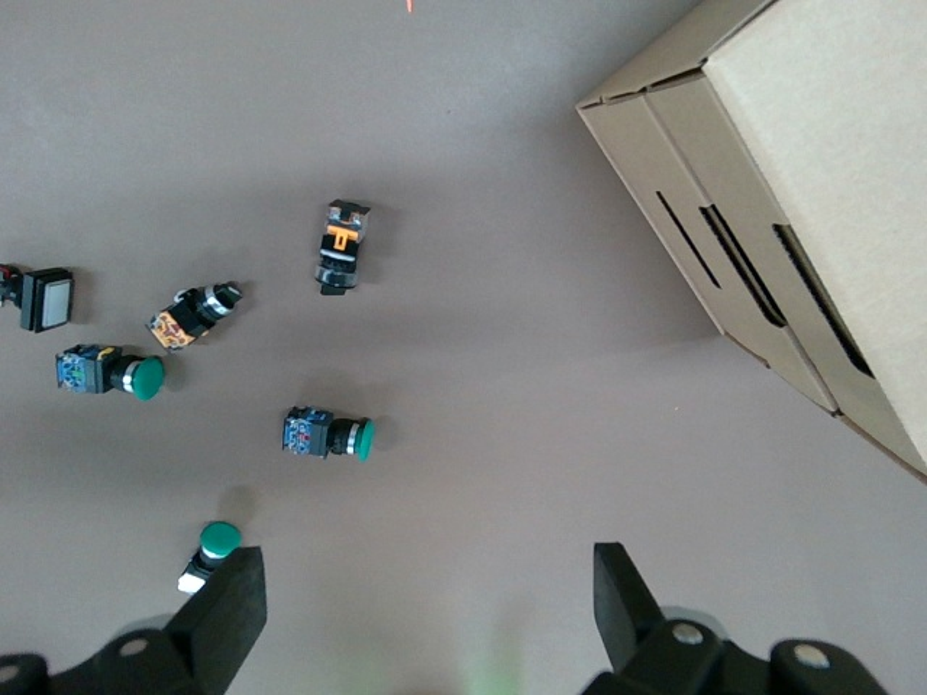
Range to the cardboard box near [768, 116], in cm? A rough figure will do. Roughly 21 centimetres.
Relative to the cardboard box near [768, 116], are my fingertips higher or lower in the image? Lower.
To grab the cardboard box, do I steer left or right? Right.
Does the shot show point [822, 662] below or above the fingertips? Below.
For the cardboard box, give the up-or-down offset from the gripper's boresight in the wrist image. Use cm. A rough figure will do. 14 centimetres up.
